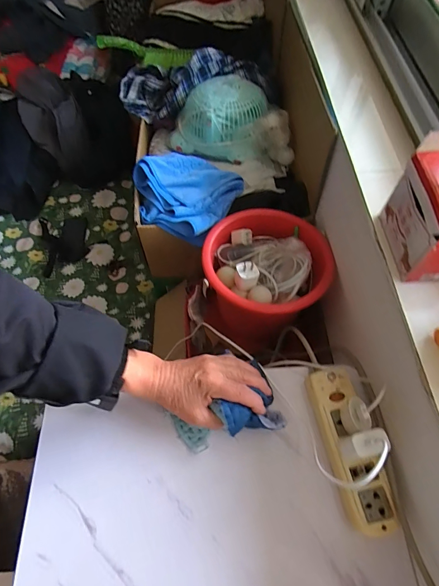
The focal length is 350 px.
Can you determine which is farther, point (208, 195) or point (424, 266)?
point (208, 195)

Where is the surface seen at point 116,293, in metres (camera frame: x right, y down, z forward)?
(-0.272, 0.002, 0.919)

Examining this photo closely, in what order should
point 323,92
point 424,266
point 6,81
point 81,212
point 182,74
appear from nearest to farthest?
1. point 424,266
2. point 323,92
3. point 182,74
4. point 81,212
5. point 6,81

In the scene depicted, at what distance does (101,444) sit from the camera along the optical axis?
1.485 ft

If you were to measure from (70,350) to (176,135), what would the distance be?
23.75 inches

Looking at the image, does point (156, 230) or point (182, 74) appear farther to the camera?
point (182, 74)

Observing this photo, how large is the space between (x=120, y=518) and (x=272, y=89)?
2.998 feet

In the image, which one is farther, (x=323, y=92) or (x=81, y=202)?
(x=81, y=202)

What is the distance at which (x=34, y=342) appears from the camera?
0.337 metres

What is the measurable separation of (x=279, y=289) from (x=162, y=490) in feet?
1.084

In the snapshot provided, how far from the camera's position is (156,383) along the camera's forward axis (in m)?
0.423

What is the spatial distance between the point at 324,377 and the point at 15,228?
999 millimetres

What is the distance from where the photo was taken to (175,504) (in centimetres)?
42.3

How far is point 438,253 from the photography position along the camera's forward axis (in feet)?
1.155

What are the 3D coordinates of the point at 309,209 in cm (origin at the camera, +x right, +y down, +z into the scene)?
(17.5, -16.2, 68.1)

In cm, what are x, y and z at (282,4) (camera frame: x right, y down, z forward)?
(14.7, -67.5, 81.6)

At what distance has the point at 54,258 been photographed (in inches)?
39.32

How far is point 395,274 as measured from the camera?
1.328ft

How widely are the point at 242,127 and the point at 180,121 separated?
14.8cm

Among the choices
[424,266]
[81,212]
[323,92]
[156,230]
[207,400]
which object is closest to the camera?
[424,266]

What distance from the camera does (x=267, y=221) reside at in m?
0.639

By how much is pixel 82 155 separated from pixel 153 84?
38.3 cm

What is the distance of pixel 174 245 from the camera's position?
69.7cm
